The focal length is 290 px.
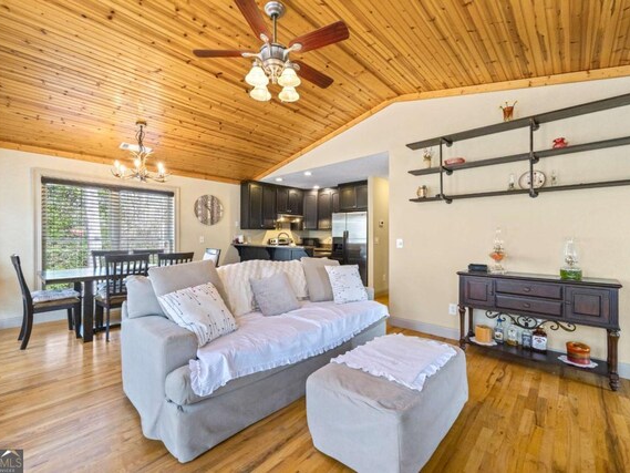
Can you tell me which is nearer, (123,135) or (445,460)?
(445,460)

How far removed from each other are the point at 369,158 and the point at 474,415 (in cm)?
350

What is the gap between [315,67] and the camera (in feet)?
10.7

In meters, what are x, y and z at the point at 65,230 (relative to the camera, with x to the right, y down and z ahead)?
(-3.72, -0.08, 4.27)

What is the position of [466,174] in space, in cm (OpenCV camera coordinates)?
(178, -73, 351)

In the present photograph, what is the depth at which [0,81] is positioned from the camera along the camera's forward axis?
9.33 feet

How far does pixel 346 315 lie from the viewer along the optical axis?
8.60ft

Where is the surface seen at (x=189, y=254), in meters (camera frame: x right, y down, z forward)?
(-1.67, 0.24, 3.85)

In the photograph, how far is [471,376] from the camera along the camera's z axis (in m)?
2.67

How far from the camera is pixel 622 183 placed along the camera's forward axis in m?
2.58

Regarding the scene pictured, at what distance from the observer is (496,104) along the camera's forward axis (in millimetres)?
3333

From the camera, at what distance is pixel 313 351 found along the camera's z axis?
227 cm

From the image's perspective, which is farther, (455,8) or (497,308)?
(497,308)

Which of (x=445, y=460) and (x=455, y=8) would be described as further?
(x=455, y=8)

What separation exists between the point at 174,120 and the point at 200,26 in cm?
163

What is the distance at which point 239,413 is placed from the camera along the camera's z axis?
1.83 m

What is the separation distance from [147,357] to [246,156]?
165 inches

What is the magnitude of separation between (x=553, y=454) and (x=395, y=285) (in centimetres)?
245

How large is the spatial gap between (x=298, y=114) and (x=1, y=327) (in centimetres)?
485

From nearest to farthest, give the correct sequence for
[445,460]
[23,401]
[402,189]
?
[445,460] → [23,401] → [402,189]

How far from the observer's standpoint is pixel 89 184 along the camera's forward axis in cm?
447

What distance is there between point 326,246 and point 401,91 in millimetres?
4031

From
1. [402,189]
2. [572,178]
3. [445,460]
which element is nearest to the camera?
[445,460]
